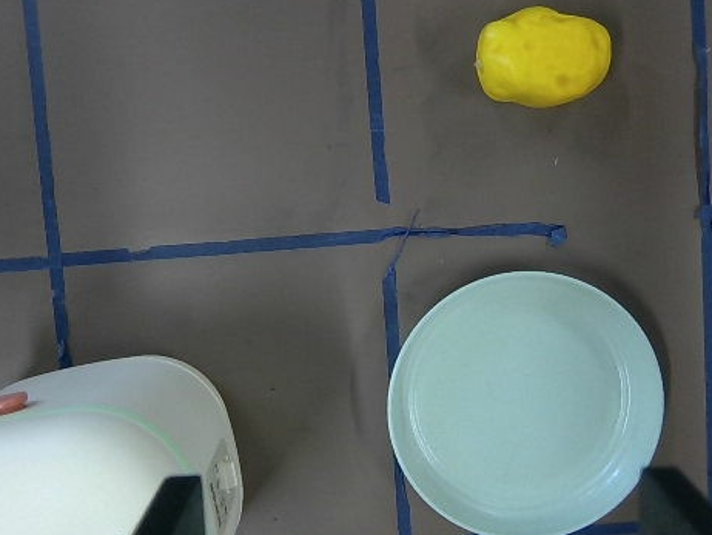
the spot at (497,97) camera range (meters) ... 0.484
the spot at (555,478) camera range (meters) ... 0.536
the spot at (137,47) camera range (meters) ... 0.504
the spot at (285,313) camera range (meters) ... 0.530
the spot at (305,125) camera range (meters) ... 0.510
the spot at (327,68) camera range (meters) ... 0.504
